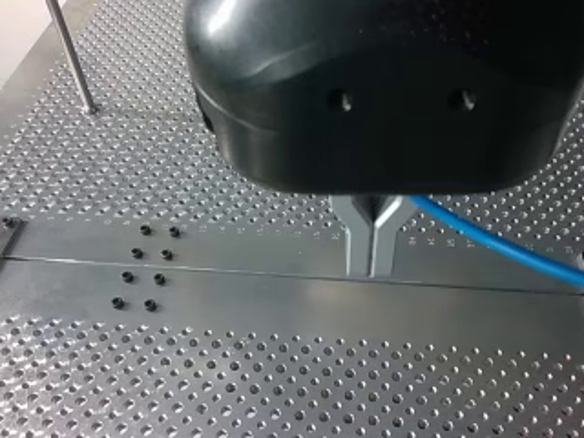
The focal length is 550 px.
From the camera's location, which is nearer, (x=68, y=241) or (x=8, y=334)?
(x=8, y=334)

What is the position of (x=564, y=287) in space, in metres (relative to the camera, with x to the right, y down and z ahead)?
(0.265, 0.066, 0.523)

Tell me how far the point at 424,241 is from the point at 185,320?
0.251 m

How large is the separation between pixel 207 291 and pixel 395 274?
0.601ft

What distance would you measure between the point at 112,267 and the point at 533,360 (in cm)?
40.4

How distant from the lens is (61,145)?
0.683 meters

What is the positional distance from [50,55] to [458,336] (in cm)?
67.5

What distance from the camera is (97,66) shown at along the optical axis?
793 millimetres

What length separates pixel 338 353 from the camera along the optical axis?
48.5 cm

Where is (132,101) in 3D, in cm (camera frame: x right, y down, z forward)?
(-20.5, -15.2, 73.9)

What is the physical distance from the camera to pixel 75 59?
674mm

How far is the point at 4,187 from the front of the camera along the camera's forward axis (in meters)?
0.638

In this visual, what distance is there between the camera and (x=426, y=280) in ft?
1.754

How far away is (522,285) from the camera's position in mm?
526

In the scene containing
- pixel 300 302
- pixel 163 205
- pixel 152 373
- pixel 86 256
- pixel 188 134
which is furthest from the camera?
pixel 188 134

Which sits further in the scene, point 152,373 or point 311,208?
point 311,208

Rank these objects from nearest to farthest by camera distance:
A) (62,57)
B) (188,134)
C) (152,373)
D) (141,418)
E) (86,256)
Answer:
1. (141,418)
2. (152,373)
3. (86,256)
4. (188,134)
5. (62,57)

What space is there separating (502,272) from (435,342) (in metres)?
0.109

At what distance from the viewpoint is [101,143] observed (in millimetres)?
685

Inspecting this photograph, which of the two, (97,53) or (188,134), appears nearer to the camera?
(188,134)

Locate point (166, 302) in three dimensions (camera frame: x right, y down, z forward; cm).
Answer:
(-11.7, 7.8, 52.9)

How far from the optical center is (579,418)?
0.436 metres

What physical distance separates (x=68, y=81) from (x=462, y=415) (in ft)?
2.120
